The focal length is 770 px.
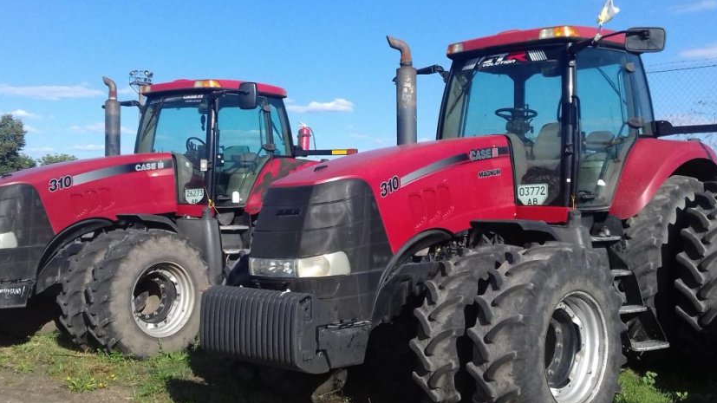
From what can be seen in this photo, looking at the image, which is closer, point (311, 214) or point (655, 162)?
point (311, 214)

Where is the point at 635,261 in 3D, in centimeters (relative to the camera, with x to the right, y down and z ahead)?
(204, 44, 573)

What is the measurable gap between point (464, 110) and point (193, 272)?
123 inches

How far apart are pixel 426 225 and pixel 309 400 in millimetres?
1482

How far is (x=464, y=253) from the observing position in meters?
4.71

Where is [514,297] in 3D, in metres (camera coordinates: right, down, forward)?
(0.85, 0.52, 4.22)

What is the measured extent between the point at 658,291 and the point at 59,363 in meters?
5.04

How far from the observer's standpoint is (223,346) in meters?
4.66

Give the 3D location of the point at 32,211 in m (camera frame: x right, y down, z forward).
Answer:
(-3.10, 0.10, 7.28)

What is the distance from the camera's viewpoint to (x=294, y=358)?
426 centimetres

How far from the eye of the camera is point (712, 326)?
17.9 ft

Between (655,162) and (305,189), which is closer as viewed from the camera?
(305,189)

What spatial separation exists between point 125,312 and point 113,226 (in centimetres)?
135

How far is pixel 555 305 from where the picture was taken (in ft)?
14.4

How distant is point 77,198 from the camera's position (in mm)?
7648

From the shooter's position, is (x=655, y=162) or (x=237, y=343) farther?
(x=655, y=162)

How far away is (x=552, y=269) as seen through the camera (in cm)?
442

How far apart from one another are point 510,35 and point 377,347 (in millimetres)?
2628

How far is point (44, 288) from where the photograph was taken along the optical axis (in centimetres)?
725

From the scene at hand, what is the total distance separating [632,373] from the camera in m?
5.88

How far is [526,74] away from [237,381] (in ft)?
10.6
